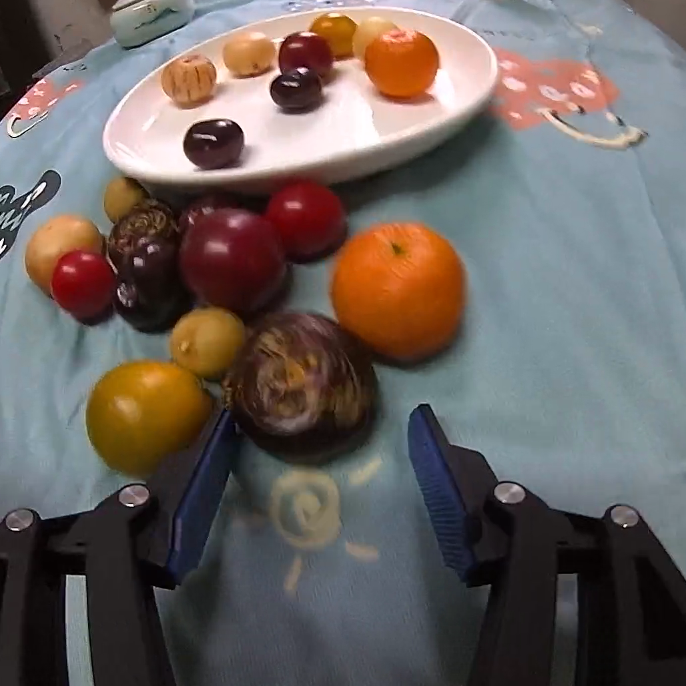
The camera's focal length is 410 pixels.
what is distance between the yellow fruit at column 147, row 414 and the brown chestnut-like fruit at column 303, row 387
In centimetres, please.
4.7
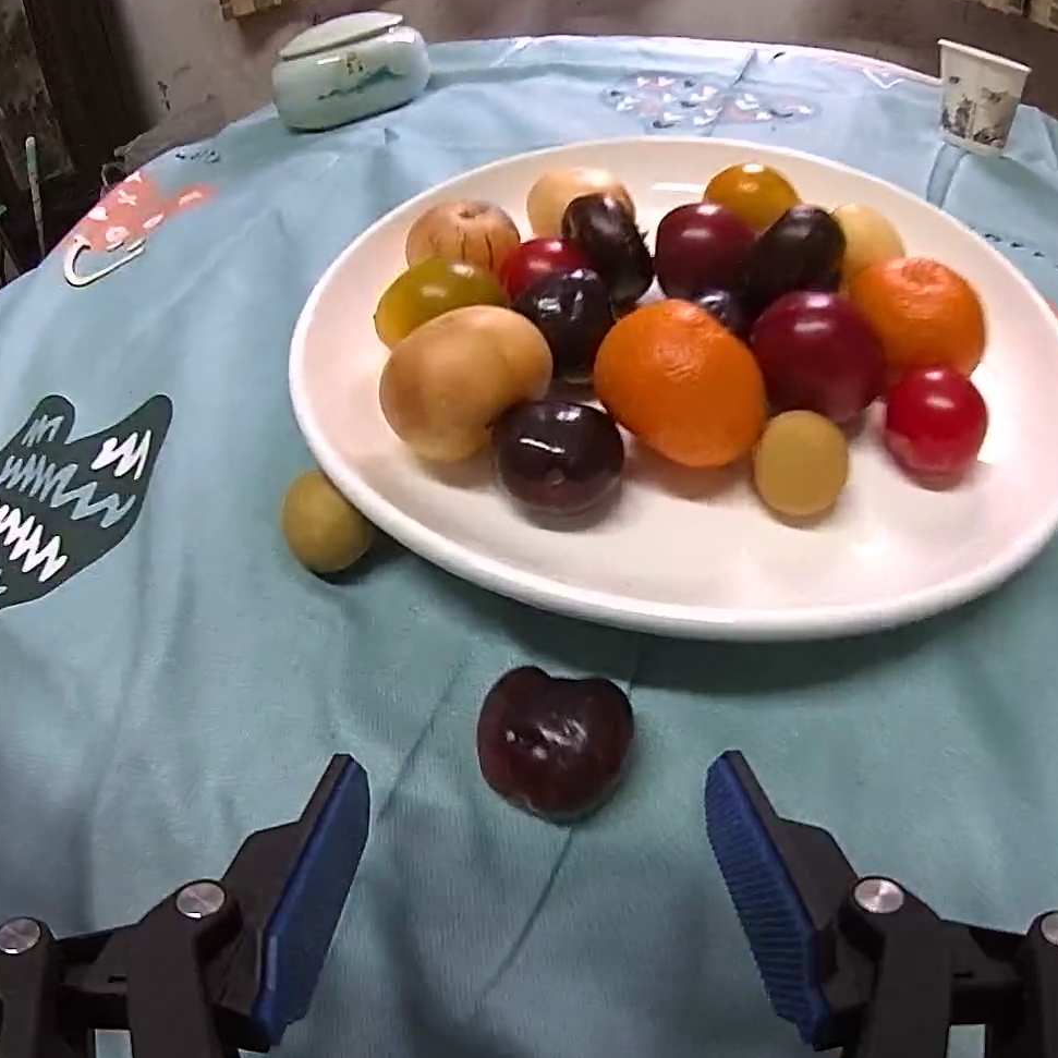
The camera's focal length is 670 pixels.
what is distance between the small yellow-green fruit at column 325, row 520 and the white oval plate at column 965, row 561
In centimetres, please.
15.3
